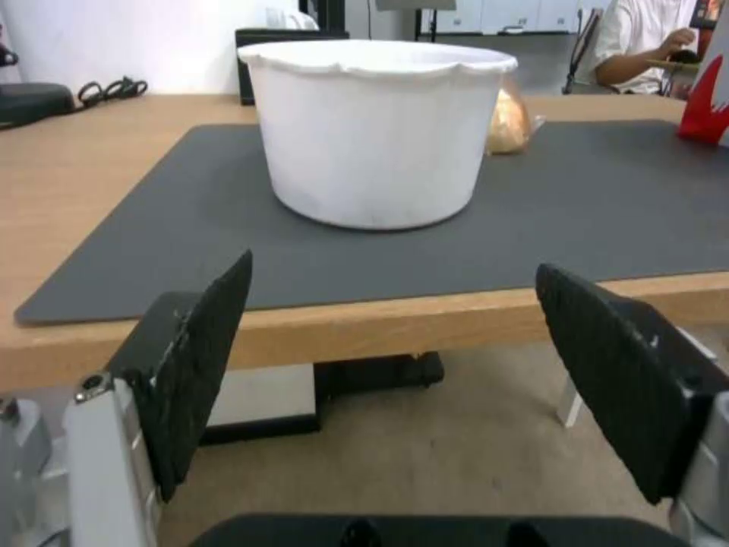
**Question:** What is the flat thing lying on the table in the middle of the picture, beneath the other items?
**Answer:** A dark gray mat

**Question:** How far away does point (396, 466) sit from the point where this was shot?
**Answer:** 108.2 cm

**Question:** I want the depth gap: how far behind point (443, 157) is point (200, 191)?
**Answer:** 7.9 cm

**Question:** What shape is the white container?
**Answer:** Round, narrowing toward the bottom

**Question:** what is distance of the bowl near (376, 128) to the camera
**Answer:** 26.0 cm

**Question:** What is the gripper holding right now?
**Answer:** The gripper isn't holding anything; its fingers are open and empty.

